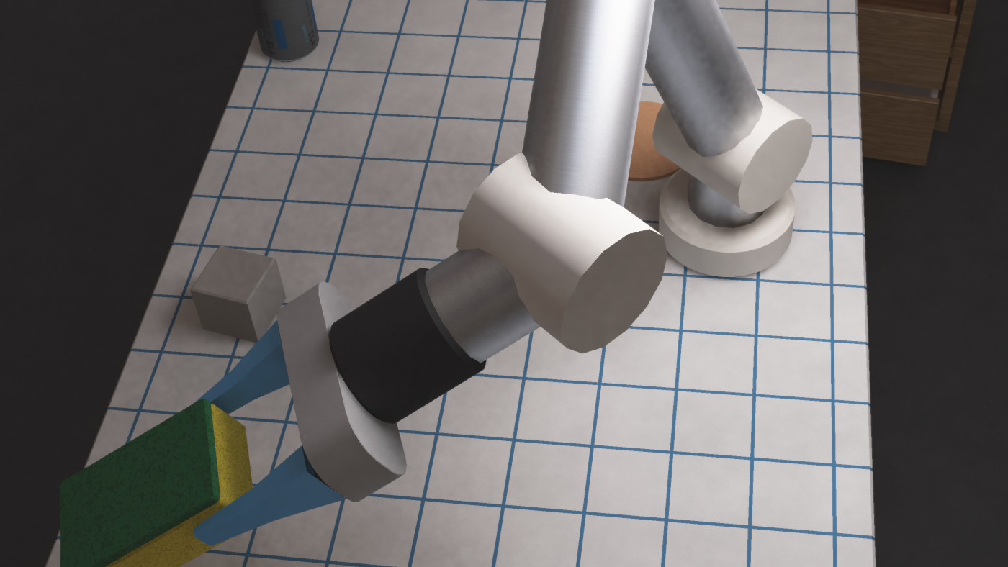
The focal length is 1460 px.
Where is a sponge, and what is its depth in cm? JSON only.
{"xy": [155, 492], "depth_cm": 83.7}
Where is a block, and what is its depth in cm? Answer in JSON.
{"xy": [238, 293], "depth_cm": 106.1}
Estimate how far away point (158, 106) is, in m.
2.41
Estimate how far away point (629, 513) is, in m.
0.97
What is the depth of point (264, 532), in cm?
97.9
